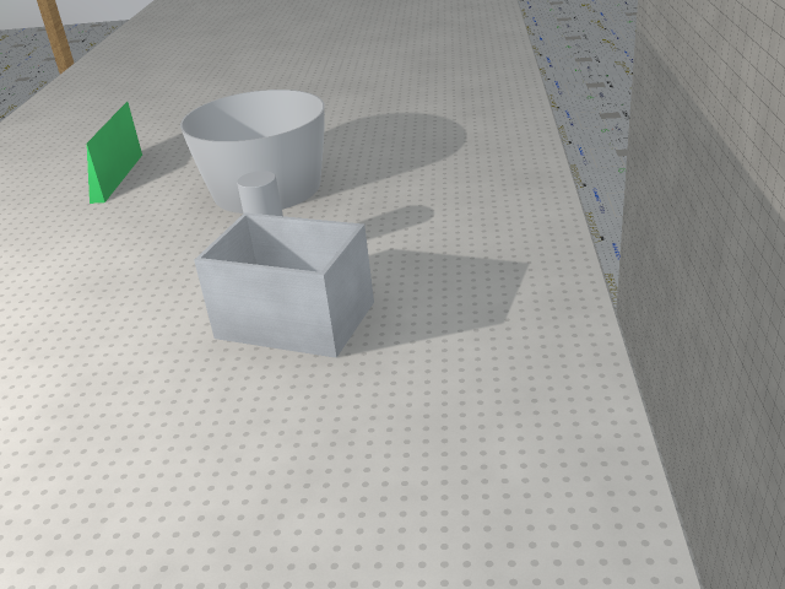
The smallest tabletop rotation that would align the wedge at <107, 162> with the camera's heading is 7°.
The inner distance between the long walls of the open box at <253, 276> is 0.06m.
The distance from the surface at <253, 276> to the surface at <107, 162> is 0.33m.
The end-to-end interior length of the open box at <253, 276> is 0.08m.
